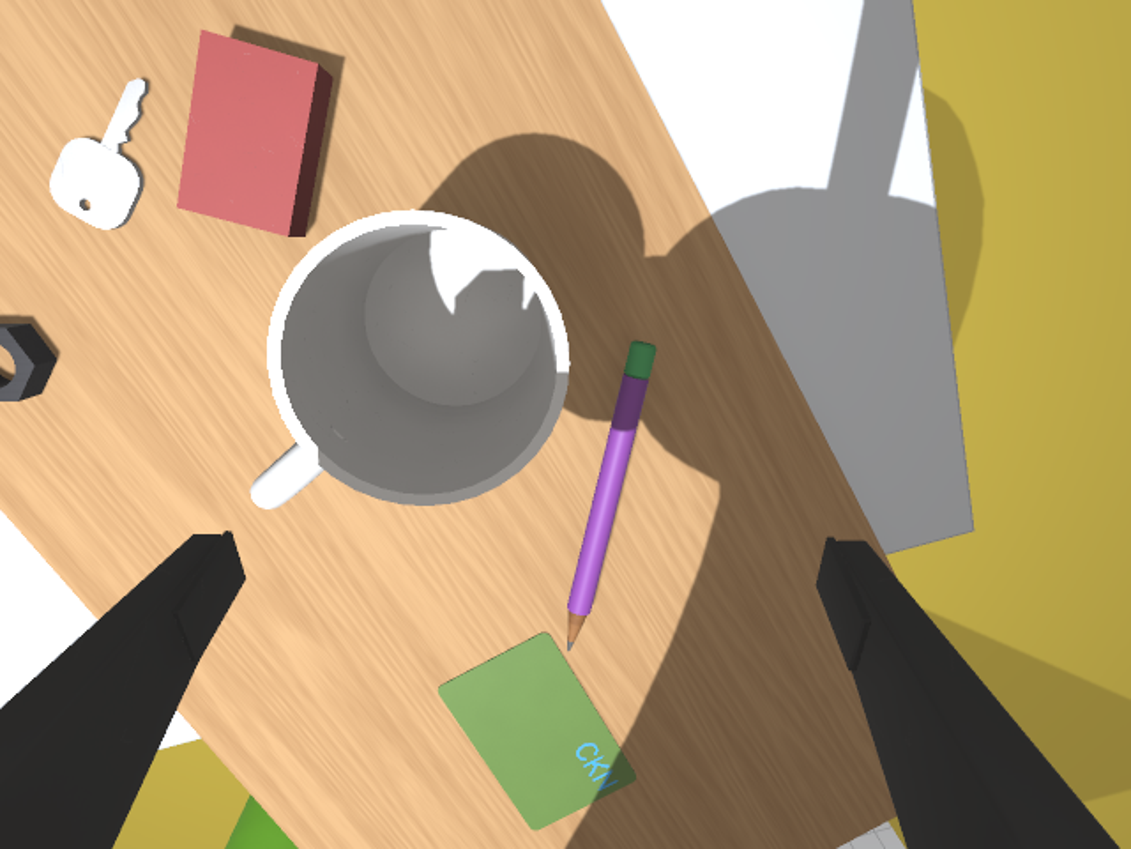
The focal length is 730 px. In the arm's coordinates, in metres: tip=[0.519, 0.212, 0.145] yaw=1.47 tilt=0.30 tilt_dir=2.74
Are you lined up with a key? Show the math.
Key: pixel (103, 168)
Where the gripper would land: (520, 392)
Offset right in the picture: about -0.141 m
Offset up in the picture: about 0.079 m
Picture right, in the arm's axes = (cos(yaw), sin(yaw)) = (cos(1.47), sin(1.47)) = (0.101, 0.995)
Picture up, in the arm's axes = (-sin(yaw), cos(yaw)) = (-0.995, 0.101)
Move = offset right * picture right + offset up * picture up = -0.141 * (0.101, 0.995) + 0.079 * (-0.995, 0.101) = (-0.093, -0.132) m
Goal = tip + move = (0.519, 0.212) + (-0.093, -0.132) = (0.426, 0.080) m
Length of the move = sqrt((-0.093)^2 + (-0.132)^2) = 0.161 m
Lined up (within 0.02 m)? 0.161 >= 0.02, so no
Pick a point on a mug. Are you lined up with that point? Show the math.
Mug: pixel (414, 361)
Where the gripper would land: (520, 392)
Offset right in the picture: about -0.039 m
Offset up in the picture: about 0.012 m
Picture right, in the arm's axes = (cos(yaw), sin(yaw)) = (cos(1.47), sin(1.47)) = (0.101, 0.995)
Picture up, in the arm's axes = (-sin(yaw), cos(yaw)) = (-0.995, 0.101)
Move = offset right * picture right + offset up * picture up = -0.039 * (0.101, 0.995) + 0.012 * (-0.995, 0.101) = (-0.016, -0.038) m
Goal = tip + move = (0.519, 0.212) + (-0.016, -0.038) = (0.503, 0.174) m
Length of the move = sqrt((-0.016)^2 + (-0.038)^2) = 0.041 m
Lined up (within 0.02 m)? 0.041 >= 0.02, so no
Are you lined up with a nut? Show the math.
Nut: pixel (27, 361)
Where the gripper would land: (520, 392)
Offset right in the picture: about -0.169 m
Offset up in the picture: about 0.015 m
Picture right, in the arm's axes = (cos(yaw), sin(yaw)) = (cos(1.47), sin(1.47)) = (0.101, 0.995)
Picture up, in the arm's axes = (-sin(yaw), cos(yaw)) = (-0.995, 0.101)
Move = offset right * picture right + offset up * picture up = -0.169 * (0.101, 0.995) + 0.015 * (-0.995, 0.101) = (-0.032, -0.167) m
Goal = tip + move = (0.519, 0.212) + (-0.032, -0.167) = (0.487, 0.045) m
Length of the move = sqrt((-0.032)^2 + (-0.167)^2) = 0.170 m
Lined up (within 0.02 m)? 0.170 >= 0.02, so no
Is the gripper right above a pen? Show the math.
Pen: pixel (608, 483)
Where the gripper would land: (520, 392)
Offset right in the picture: about 0.034 m
Offset up in the picture: about -0.035 m
Picture right, in the arm's axes = (cos(yaw), sin(yaw)) = (cos(1.47), sin(1.47)) = (0.101, 0.995)
Picture up, in the arm's axes = (-sin(yaw), cos(yaw)) = (-0.995, 0.101)
Move = offset right * picture right + offset up * picture up = 0.034 * (0.101, 0.995) + (-0.035) * (-0.995, 0.101) = (0.038, 0.030) m
Goal = tip + move = (0.519, 0.212) + (0.038, 0.030) = (0.557, 0.242) m
Length of the move = sqrt(0.038^2 + 0.030^2) = 0.048 m
Lined up (within 0.02 m)? 0.048 >= 0.02, so no
